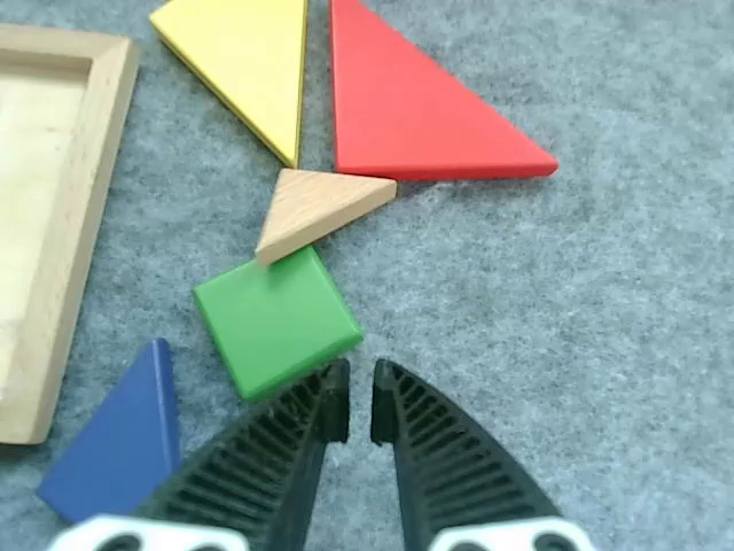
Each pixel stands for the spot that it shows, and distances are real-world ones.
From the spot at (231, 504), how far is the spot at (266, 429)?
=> Just about 2.0 cm.
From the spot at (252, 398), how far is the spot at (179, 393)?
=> Just about 2.4 cm.
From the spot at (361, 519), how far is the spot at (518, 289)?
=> Just about 7.9 cm.
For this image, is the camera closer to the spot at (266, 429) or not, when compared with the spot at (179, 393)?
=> yes
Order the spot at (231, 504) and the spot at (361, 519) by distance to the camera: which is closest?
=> The spot at (231, 504), by the look of it.
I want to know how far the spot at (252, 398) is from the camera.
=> Looks like 13.4 cm.
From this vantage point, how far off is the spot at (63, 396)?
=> It's about 14.0 cm away.
